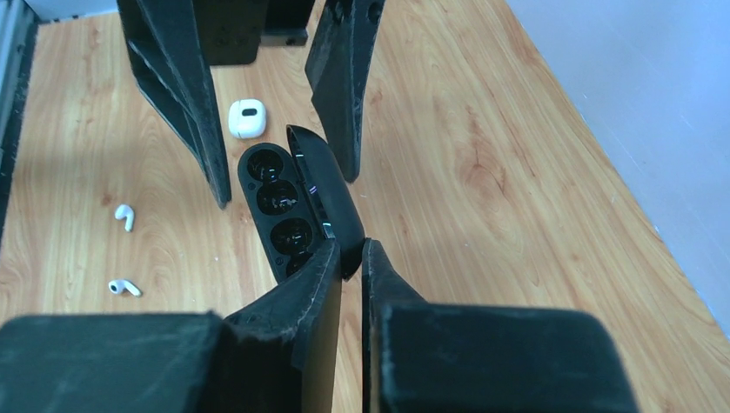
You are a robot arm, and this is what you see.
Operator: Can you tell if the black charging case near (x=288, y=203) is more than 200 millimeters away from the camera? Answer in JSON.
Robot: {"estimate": false}
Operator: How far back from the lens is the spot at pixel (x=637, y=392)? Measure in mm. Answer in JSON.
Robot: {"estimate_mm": 337}
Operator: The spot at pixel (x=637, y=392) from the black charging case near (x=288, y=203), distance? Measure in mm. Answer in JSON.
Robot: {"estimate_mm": 375}
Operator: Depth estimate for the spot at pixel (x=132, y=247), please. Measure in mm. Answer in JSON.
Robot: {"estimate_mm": 410}
